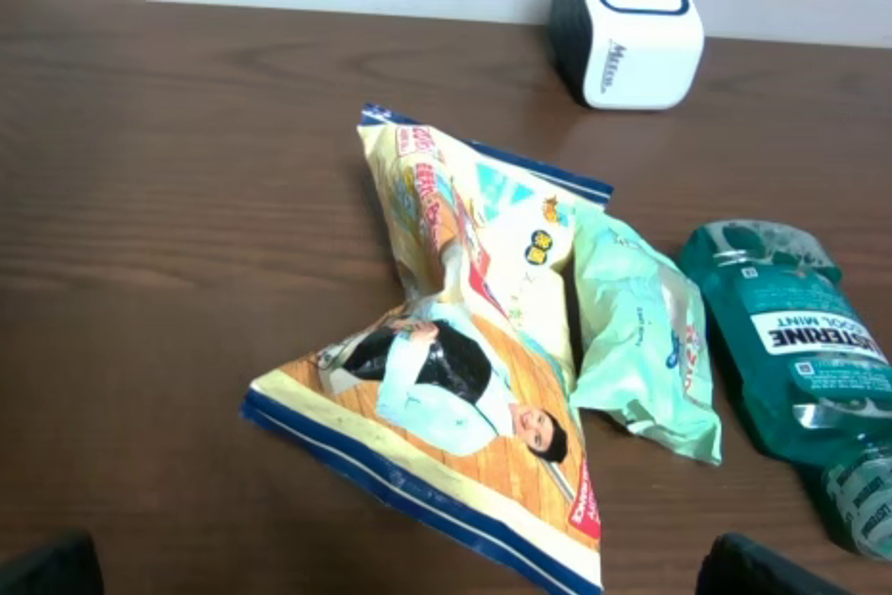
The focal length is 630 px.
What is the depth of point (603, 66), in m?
0.44
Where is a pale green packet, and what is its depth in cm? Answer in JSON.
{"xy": [645, 375], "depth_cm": 24.5}
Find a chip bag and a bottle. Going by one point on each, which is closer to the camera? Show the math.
Chip bag: pixel (422, 404), depth ≈ 19.6 cm
Bottle: pixel (837, 409), depth ≈ 24.6 cm
Comparison: 19.6 < 24.6
Closer to the camera: chip bag
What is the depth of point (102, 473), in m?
0.23
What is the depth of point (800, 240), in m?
0.32
